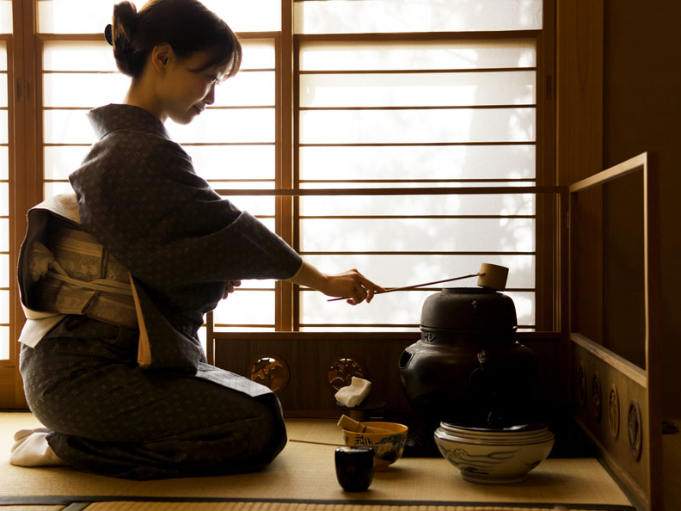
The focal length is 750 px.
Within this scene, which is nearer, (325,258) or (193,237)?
(193,237)

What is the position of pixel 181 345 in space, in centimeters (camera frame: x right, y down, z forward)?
(-47, 27, 222)

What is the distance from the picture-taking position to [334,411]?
3.03 metres

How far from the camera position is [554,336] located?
2997 millimetres

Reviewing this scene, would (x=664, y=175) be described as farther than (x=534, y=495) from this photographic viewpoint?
Yes

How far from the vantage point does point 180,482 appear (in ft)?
6.89

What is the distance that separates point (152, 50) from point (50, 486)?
129 cm

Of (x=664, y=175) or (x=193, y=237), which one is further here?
(x=664, y=175)

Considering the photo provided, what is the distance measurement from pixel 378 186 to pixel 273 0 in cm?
95

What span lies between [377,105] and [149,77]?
1.23m

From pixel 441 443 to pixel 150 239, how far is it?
3.29 ft

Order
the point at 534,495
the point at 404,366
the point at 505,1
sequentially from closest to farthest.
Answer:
the point at 534,495 < the point at 404,366 < the point at 505,1

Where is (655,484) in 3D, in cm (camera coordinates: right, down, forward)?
(76, 56, 181)

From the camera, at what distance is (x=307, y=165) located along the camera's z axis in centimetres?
329

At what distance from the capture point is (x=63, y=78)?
338 centimetres

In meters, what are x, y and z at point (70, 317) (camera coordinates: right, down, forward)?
(-0.81, 0.19, 2.24)

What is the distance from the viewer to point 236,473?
2221 millimetres

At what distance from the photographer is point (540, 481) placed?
212 centimetres

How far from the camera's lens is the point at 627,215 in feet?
10.1

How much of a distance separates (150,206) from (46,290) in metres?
0.45

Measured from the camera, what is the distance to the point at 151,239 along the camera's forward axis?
213 cm

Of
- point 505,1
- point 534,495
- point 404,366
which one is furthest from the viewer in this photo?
point 505,1

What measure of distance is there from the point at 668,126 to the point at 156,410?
2.29 m
